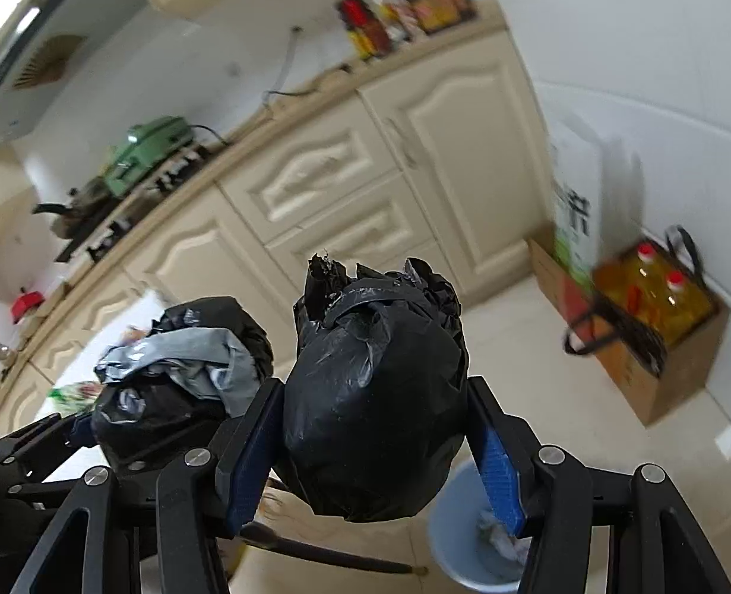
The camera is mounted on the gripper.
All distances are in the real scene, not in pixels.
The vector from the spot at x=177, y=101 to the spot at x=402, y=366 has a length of 1452 millimeters.
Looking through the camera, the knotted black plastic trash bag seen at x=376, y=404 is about 89 millimeters away.
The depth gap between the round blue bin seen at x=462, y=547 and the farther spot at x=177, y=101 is 576 millimeters.
